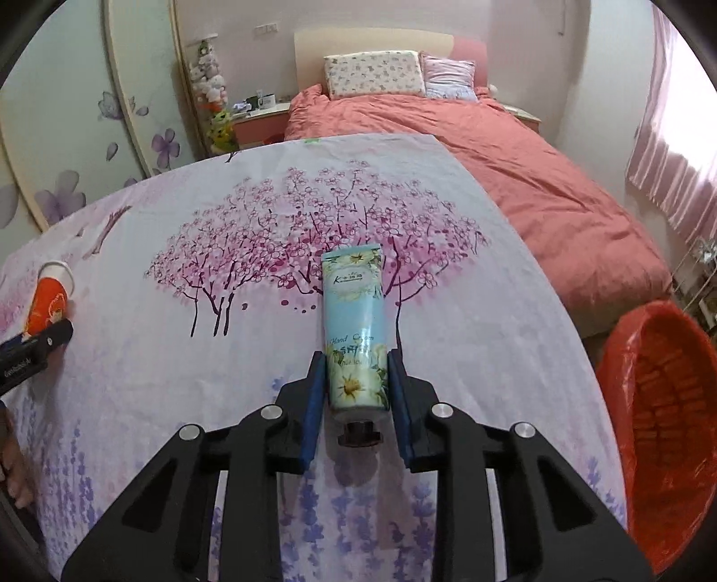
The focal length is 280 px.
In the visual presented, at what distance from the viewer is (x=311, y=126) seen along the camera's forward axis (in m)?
1.064

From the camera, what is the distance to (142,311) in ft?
0.487

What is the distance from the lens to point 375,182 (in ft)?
0.761

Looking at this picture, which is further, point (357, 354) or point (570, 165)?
point (570, 165)

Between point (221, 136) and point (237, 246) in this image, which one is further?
point (221, 136)

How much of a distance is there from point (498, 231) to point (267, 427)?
19.7 cm

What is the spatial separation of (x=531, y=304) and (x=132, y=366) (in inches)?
9.72

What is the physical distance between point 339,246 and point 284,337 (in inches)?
2.86

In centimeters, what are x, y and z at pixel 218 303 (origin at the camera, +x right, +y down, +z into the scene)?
(-8.4, 0.7, 15.2)

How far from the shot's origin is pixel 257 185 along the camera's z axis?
24.1cm

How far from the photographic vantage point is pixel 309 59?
1.356 meters

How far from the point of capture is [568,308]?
0.481 meters

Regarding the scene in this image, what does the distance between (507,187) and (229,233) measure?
32.26 inches

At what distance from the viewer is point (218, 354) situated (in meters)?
0.131

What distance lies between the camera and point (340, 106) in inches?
50.63

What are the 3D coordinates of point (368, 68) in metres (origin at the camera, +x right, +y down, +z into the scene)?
(0.062, -1.448, 1.355)

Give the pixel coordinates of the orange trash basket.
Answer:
(663, 412)

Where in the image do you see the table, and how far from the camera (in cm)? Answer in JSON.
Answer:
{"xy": [135, 385], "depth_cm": 11.5}

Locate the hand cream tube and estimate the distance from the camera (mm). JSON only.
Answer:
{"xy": [356, 331], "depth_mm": 117}

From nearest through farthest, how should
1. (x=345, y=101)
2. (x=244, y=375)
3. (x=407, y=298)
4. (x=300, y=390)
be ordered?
(x=300, y=390)
(x=244, y=375)
(x=407, y=298)
(x=345, y=101)
